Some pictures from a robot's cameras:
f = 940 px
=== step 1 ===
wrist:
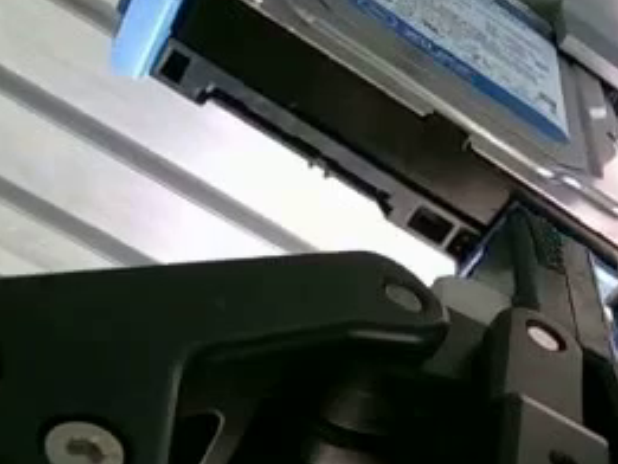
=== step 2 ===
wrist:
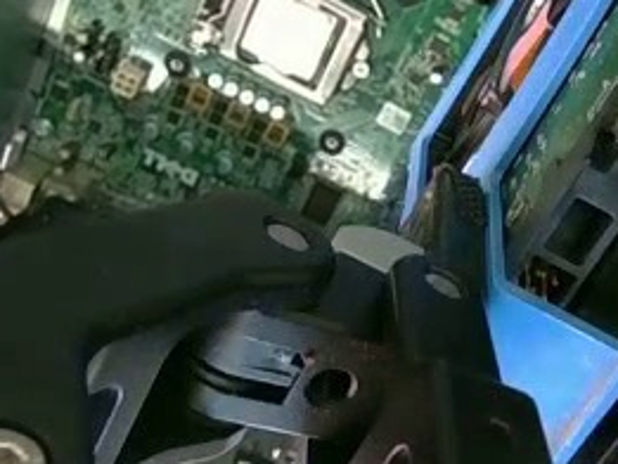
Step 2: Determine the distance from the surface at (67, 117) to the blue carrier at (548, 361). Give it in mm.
364 mm
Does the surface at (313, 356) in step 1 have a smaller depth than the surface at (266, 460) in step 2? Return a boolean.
true
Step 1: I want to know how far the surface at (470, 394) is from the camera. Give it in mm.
109 mm
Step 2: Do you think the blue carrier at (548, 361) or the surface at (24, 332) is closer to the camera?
the surface at (24, 332)
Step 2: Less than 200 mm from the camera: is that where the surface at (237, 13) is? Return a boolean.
false
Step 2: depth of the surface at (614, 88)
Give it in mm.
129 mm
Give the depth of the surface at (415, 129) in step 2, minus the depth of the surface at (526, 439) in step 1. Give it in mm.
340 mm
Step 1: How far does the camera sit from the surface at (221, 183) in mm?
356 mm
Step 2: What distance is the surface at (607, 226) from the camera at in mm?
134 mm
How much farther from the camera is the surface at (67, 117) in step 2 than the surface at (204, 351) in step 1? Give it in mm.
358 mm
